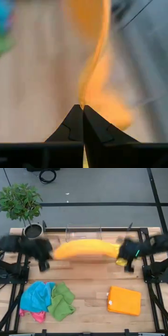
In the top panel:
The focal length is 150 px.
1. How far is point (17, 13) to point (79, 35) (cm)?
About 25.0cm, straight-line.
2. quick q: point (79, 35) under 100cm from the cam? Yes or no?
Yes
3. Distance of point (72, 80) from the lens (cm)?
That's 49.7cm.
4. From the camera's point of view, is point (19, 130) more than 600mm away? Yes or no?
No
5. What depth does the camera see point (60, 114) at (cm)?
44.1cm from the camera.
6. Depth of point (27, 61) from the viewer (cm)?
Approximately 48.5cm.
